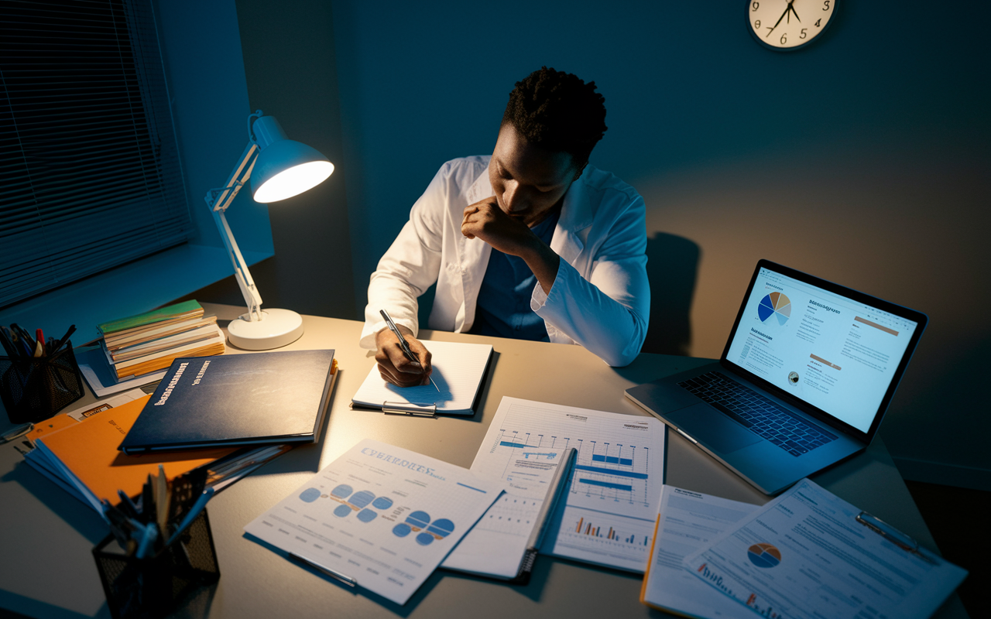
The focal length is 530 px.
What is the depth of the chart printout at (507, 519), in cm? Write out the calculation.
Edge pixels: (534, 447), (484, 575)
Real size across the line of sight ≈ 20.7 cm
Apparent size = sqrt((534 - 484)^2 + (575 - 447)^2) = 137 px
Depth = focal length * real size / apparent size = 530 * 20.7 / 137 = 80.1 cm
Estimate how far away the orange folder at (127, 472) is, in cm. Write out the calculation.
Edge pixels: (96, 507), (238, 448)
Real size across the line of sight ≈ 25.7 cm
Apparent size = sqrt((238 - 96)^2 + (507 - 448)^2) = 154 px
Depth = focal length * real size / apparent size = 530 * 25.7 / 154 = 88.4 cm
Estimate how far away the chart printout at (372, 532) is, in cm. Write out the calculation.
Edge pixels: (245, 529), (501, 485)
Real size across the line of sight ≈ 38.6 cm
Apparent size = sqrt((501 - 245)^2 + (529 - 485)^2) = 260 px
Depth = focal length * real size / apparent size = 530 * 38.6 / 260 = 78.7 cm
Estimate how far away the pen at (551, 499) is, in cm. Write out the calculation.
Edge pixels: (573, 448), (529, 549)
Real size across the line of sight ≈ 17.0 cm
Apparent size = sqrt((573 - 529)^2 + (549 - 448)^2) = 110 px
Depth = focal length * real size / apparent size = 530 * 17.0 / 110 = 81.9 cm
